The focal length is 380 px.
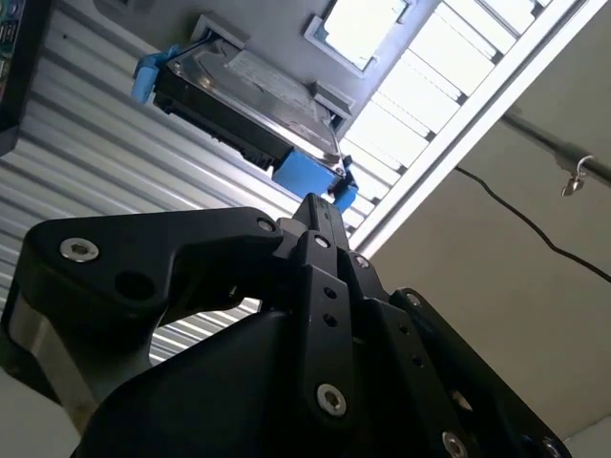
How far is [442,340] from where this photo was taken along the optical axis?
0.10m

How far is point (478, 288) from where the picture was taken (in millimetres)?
1462

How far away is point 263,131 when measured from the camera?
0.18m

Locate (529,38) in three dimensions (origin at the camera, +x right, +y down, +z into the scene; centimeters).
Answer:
(18.0, -15.3, 30.0)

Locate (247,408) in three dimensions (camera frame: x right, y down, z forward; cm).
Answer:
(-1.0, 3.0, 6.3)

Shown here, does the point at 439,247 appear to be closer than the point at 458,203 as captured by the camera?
No

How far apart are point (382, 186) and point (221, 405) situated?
32.8cm

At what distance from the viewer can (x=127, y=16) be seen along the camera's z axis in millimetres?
284

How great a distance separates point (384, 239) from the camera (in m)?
0.40

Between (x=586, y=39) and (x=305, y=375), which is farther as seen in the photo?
(x=586, y=39)

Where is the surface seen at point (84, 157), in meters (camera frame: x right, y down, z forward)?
(-0.204, -0.065, 0.347)

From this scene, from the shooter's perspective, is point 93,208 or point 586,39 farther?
point 586,39

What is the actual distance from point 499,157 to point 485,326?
0.79 m

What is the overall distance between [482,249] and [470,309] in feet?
1.01

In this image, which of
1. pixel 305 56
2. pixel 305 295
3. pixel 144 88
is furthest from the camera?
pixel 305 56

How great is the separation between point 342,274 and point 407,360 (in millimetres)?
42

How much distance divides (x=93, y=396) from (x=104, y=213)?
1.195 ft

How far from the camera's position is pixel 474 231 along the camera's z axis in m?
1.31

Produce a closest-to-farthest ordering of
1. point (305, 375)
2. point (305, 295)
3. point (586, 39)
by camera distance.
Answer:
point (305, 375) → point (305, 295) → point (586, 39)

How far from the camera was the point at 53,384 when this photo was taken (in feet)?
0.22

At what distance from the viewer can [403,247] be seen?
4.433 ft

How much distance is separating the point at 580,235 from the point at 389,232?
4.224 ft

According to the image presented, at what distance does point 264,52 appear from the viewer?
0.970 ft
